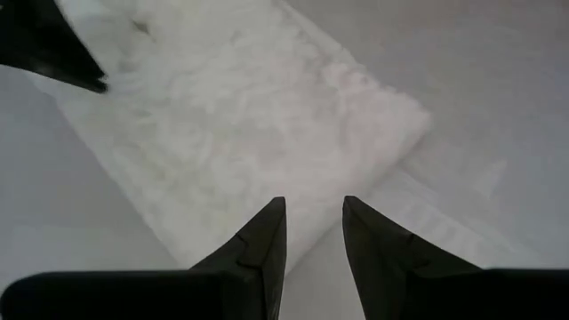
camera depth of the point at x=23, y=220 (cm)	27.2
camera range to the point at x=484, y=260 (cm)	22.6
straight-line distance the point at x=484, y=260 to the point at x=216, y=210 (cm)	22.0
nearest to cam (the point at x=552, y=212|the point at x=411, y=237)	point at x=411, y=237
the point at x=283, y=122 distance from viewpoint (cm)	25.0
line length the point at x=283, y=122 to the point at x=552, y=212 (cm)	23.1
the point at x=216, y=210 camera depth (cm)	24.5
